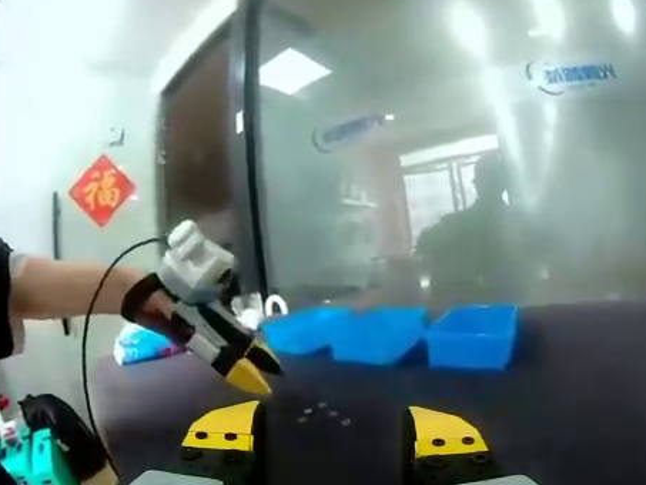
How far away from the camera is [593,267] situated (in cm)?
45.5

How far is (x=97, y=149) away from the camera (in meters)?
1.409

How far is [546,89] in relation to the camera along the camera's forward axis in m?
0.488

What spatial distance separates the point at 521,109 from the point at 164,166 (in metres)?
1.894

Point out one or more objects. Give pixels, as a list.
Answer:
- glass wall (496, 143)
- bins (390, 334)

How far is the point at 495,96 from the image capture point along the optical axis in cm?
57.0

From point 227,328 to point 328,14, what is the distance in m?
1.045

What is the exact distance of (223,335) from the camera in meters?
0.327

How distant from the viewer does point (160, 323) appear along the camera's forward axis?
28.5cm

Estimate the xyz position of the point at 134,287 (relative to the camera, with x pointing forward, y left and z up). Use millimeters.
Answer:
(280, 205, -44)

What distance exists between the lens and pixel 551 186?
51.3 centimetres

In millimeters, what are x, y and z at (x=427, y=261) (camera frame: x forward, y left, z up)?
(713, -256, -45)

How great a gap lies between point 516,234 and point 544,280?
121mm

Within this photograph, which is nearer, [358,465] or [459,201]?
[358,465]

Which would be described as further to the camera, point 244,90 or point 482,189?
point 244,90

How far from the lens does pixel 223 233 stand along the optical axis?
1370 millimetres

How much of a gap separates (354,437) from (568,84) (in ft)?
2.602
